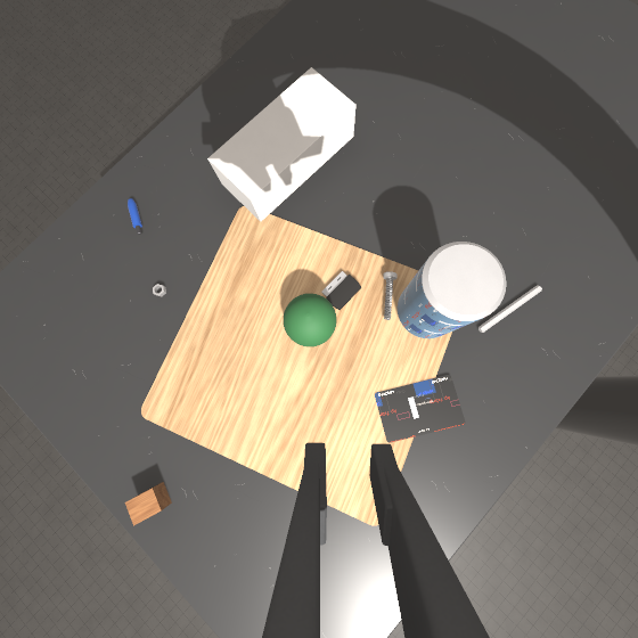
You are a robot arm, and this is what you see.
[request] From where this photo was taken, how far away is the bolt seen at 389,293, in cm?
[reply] 38.8 cm
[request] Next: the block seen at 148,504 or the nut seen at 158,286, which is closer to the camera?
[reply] The block
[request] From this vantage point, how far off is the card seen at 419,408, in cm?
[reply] 37.5 cm
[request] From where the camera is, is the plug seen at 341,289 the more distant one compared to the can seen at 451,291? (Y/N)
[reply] Y
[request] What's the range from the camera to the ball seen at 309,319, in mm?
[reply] 341 mm
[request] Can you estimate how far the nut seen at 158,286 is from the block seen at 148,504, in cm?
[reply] 23.3 cm
